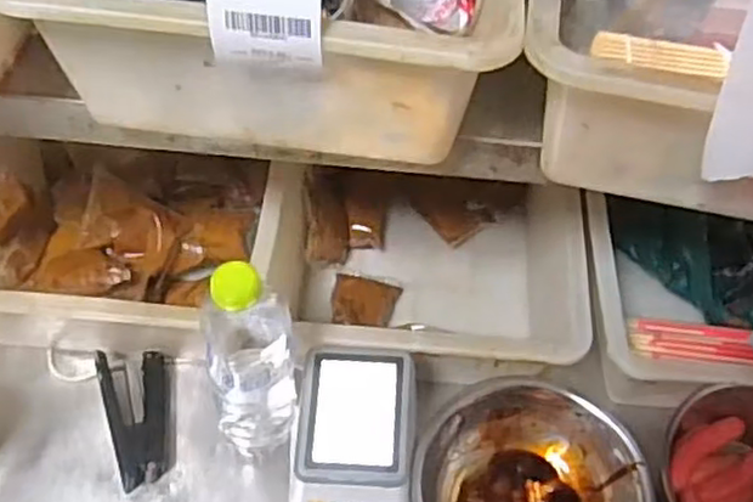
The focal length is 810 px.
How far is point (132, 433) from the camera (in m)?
0.662
